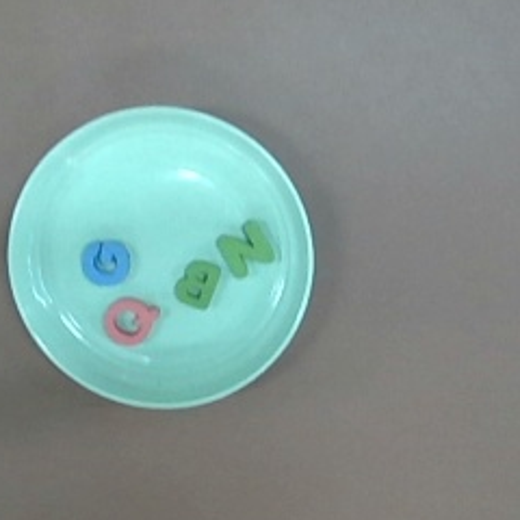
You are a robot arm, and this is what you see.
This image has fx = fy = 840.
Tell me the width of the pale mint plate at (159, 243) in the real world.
19.8 centimeters wide.
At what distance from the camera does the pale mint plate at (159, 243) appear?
It's roughly 56.7 centimeters from the lens.
